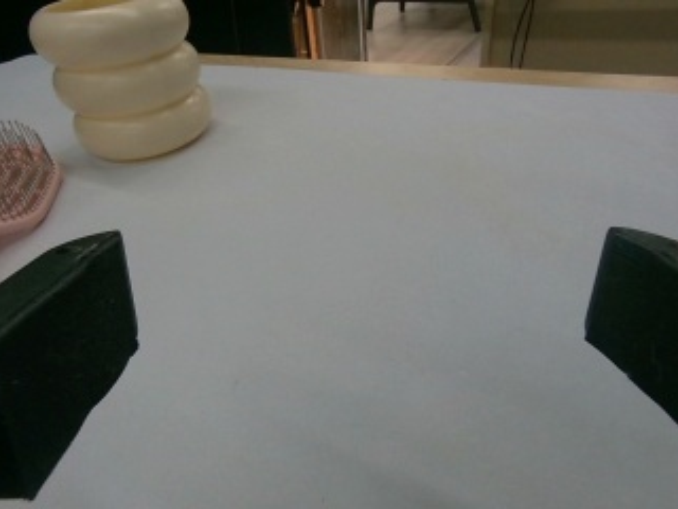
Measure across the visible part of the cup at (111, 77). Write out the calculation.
True size: about 9.9 cm
Endpoints: (56, 91), (198, 57)
Size in pixels = sqrt((198 - 56)^2 + (91 - 57)^2) = 146 px
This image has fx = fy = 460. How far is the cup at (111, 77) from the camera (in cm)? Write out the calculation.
Distance from the camera = focal length * true size / size in pixels = 460 * 9.9 / 146 = 31.2 cm
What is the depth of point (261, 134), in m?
0.352
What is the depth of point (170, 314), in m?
0.205
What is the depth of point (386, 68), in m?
0.506
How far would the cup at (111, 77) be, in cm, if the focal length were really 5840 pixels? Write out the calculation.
Distance from the camera = focal length * true size / size in pixels = 5840 * 9.9 / 146 = 396.0 cm
